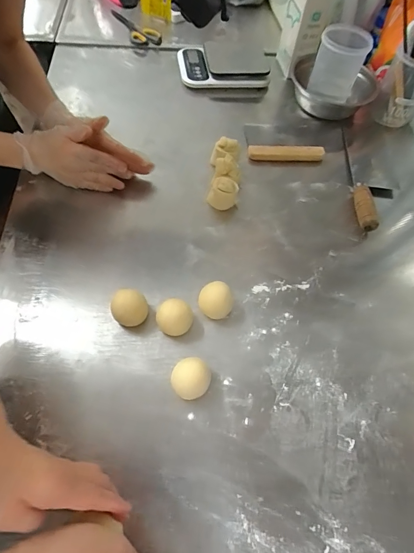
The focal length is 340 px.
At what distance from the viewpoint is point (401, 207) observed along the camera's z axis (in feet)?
2.376

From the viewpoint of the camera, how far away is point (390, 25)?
2.206 feet

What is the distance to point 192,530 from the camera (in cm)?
36.7

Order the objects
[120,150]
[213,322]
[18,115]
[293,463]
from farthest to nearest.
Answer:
[18,115]
[120,150]
[213,322]
[293,463]

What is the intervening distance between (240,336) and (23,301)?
1.020 ft

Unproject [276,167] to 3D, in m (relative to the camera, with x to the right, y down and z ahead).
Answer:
(0.138, -0.216, 0.678)

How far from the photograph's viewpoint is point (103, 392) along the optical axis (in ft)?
1.428

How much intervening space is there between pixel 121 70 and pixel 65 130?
14.70 inches

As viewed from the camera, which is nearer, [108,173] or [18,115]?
[108,173]

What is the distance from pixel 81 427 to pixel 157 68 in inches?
30.48

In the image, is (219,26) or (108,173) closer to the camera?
(108,173)

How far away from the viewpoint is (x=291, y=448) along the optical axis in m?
0.414

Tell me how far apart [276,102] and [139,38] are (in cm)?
37.6

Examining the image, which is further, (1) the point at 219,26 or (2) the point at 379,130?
(1) the point at 219,26

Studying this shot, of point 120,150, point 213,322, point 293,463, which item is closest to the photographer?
point 293,463

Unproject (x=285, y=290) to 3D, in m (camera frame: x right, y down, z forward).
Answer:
(0.120, 0.022, 0.523)

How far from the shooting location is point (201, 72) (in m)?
0.760

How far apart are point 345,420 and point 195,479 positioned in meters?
0.199

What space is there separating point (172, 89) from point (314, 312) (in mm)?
596

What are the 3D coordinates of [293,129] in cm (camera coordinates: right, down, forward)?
(18.0, -30.7, 71.6)

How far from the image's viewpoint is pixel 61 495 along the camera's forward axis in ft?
0.994

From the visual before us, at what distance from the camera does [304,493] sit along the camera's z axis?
39.1 centimetres

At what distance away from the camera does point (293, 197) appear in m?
0.621
